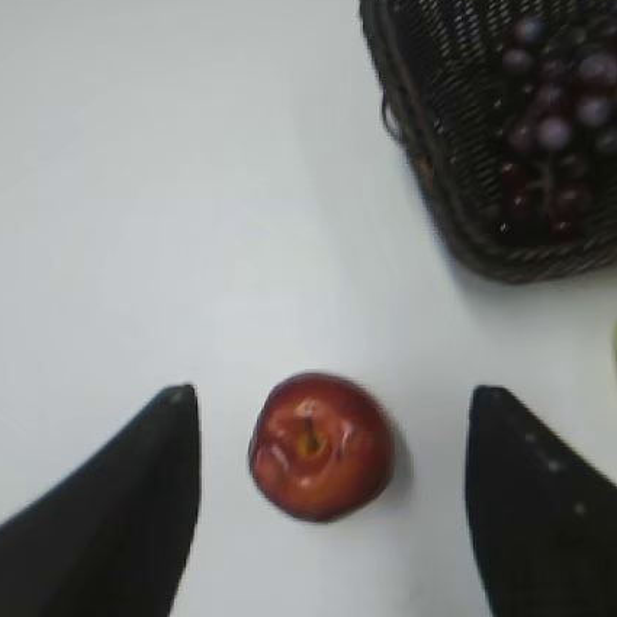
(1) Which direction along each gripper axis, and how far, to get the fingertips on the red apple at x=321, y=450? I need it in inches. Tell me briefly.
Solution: It's 0.1 in left, 5.2 in down and 6.9 in forward.
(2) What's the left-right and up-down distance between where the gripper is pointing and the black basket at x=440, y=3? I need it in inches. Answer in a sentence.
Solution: In the plane at right angles to the fingers, the tool must move to align with the black basket at x=440, y=3 by 2.7 in right and 2.2 in up.
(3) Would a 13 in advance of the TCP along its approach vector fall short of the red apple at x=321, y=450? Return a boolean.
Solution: False
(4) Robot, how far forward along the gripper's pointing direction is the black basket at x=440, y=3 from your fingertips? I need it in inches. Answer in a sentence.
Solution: In the gripper's forward direction, the gap from the tips to the black basket at x=440, y=3 measures 13.5 in.
